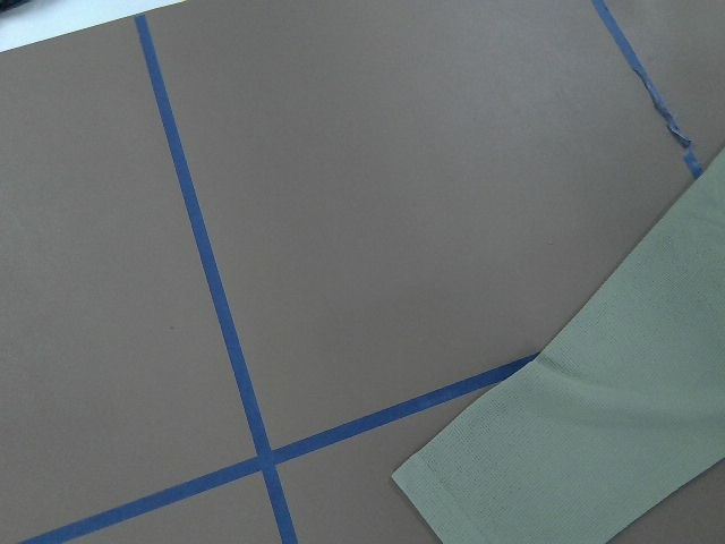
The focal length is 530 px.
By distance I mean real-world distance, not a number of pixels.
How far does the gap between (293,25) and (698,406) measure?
446 millimetres

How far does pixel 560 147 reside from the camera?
1.436 ft

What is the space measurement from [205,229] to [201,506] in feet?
0.655

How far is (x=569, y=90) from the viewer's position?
0.453 meters

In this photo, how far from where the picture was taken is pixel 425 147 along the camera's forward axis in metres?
0.435

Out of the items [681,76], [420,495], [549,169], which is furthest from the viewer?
[681,76]

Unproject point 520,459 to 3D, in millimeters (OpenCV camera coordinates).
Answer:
(110, 129, 368)

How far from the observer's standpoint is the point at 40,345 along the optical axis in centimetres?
38.3

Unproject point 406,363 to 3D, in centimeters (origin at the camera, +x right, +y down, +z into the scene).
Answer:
(3.1, 6.5, 38.6)

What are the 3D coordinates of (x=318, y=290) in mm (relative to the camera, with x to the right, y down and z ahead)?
(-34, 12, 399)

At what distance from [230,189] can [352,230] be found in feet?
0.339

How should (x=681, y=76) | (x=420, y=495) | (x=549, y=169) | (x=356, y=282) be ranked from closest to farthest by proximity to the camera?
(x=420, y=495) → (x=356, y=282) → (x=549, y=169) → (x=681, y=76)

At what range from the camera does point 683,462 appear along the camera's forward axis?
370 mm

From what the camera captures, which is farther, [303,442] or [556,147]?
[556,147]

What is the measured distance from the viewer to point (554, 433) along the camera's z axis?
0.373 meters

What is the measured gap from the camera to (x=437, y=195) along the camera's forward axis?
1.389 feet

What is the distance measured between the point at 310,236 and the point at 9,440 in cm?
25.6

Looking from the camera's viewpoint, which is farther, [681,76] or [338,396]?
[681,76]

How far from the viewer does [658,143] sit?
1.447ft

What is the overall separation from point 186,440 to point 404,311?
180 millimetres

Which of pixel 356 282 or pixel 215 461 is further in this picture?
pixel 356 282

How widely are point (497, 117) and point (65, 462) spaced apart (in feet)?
1.381

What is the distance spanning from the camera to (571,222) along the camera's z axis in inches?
16.52
